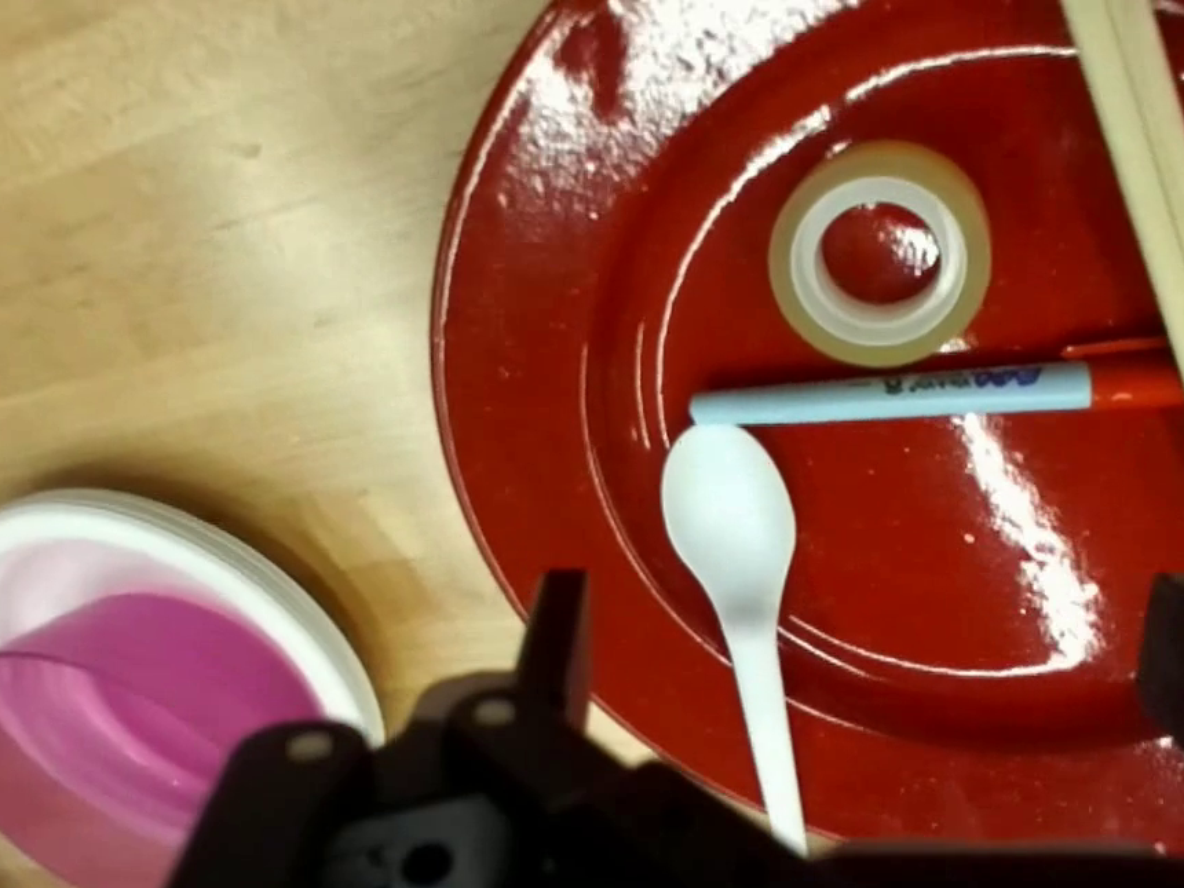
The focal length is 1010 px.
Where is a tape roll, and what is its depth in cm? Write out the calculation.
Location: (880, 335)
Edge pixels: (879, 142), (879, 366)
Apparent span = 366 - 142 = 224 px
Actual span ≈ 4.7 cm
Depth = focal length × actual span / apparent span = 1010 × 4.7 / 224 = 21.2 cm
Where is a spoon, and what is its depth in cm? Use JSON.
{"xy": [727, 500], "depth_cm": 25.6}
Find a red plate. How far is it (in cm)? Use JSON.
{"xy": [990, 527], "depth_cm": 24.8}
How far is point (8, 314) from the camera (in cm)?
29.1
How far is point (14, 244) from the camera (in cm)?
27.7
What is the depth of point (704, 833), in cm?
8.7
